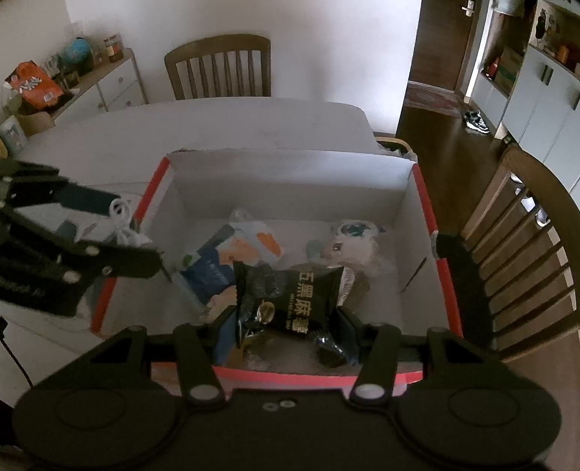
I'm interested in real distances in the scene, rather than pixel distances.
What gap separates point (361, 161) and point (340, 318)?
206mm

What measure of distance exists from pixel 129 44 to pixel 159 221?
132.1 centimetres

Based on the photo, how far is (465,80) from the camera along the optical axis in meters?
2.167

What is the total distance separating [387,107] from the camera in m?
1.201

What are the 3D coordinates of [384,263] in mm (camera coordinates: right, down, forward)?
(114, 33, 324)

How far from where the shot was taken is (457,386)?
0.051 meters

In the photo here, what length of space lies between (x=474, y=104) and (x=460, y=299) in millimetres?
2603

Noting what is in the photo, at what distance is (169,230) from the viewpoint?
0.993ft

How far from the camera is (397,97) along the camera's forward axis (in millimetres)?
1147

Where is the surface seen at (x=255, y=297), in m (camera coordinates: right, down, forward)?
(-0.017, 0.031, 0.136)

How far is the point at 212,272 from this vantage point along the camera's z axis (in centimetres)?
26.3

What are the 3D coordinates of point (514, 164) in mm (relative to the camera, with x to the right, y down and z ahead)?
(536, -178, 495)

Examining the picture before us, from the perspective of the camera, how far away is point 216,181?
319 millimetres

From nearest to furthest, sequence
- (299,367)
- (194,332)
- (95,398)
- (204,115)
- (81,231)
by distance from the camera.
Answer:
1. (95,398)
2. (194,332)
3. (299,367)
4. (81,231)
5. (204,115)

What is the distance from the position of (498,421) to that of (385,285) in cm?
28.0

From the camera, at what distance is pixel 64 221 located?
38.6 centimetres

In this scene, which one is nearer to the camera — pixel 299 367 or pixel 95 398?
pixel 95 398

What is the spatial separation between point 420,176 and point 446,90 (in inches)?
120.11

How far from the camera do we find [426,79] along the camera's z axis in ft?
7.680

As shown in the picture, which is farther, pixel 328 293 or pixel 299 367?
pixel 299 367

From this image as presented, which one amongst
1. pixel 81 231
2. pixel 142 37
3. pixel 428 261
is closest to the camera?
pixel 428 261

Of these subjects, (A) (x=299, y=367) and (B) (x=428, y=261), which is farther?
(A) (x=299, y=367)

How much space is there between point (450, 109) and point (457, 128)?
0.323 metres
